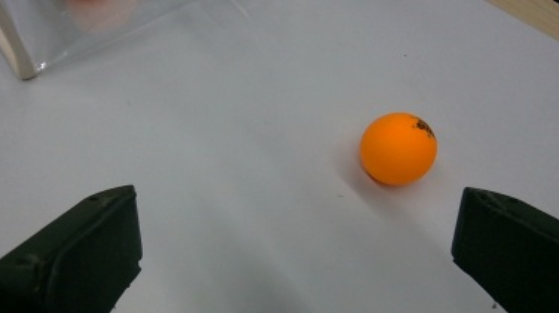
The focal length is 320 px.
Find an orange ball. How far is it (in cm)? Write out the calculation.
Pixel: (399, 143)
Opposite edges: (398, 113), (398, 184)
Span in the image = 184 - 113 = 71 px
Physical span ≈ 3.8 cm
Distance from the camera = focal length · physical span / span in the image = 320 · 3.8 / 71 = 17.1 cm
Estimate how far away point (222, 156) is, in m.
0.19
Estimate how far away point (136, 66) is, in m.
0.23
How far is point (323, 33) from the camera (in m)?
0.25
